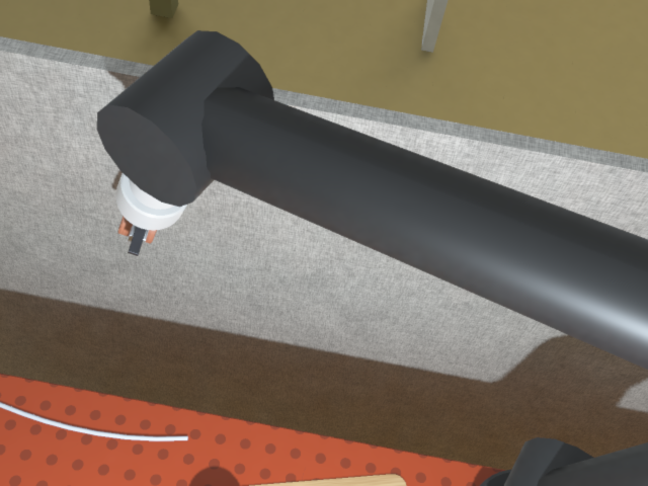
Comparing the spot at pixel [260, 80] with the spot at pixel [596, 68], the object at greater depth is the spot at pixel [596, 68].
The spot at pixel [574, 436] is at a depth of 1.339 metres.
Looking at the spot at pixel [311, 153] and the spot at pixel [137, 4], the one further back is the spot at pixel [137, 4].
